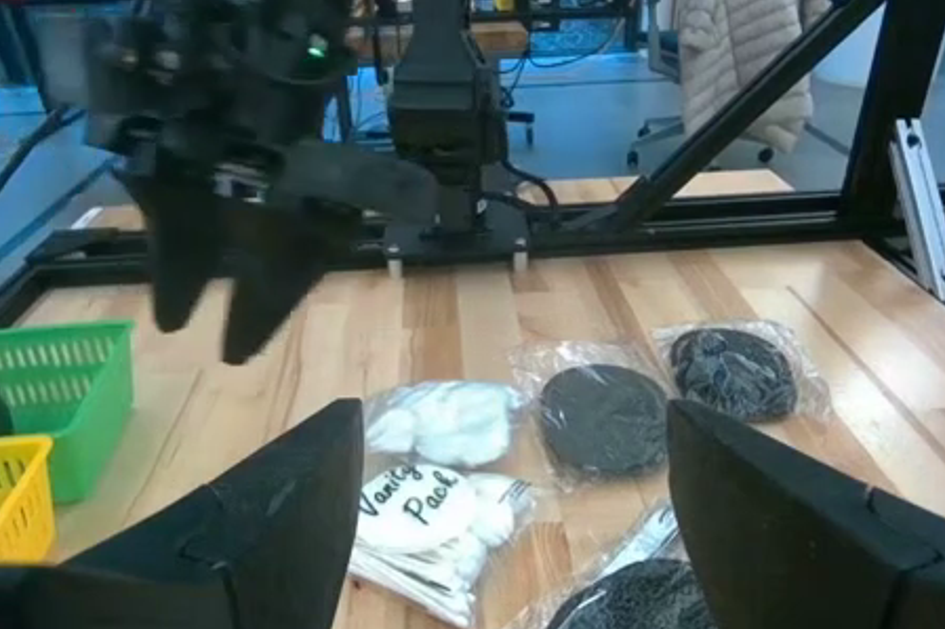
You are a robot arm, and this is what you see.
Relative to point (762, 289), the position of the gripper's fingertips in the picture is lower.
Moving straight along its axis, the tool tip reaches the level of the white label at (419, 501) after 18.1 cm.
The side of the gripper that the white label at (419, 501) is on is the left.
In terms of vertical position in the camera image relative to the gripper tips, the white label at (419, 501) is further down.
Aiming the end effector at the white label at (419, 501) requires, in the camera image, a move down.
